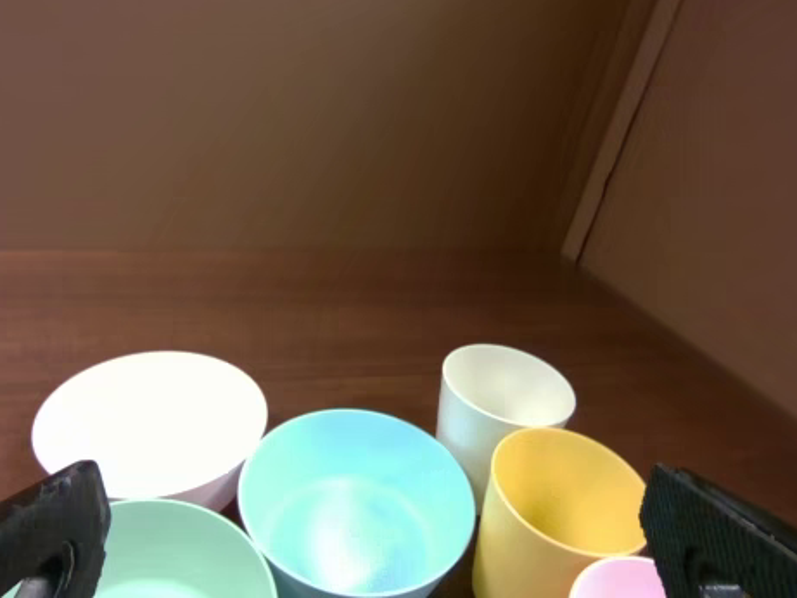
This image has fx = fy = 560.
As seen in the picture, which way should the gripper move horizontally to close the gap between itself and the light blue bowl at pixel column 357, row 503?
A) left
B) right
A) left

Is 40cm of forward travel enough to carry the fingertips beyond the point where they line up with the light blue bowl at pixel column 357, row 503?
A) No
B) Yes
B) Yes

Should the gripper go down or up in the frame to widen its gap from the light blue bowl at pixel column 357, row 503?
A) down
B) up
B) up

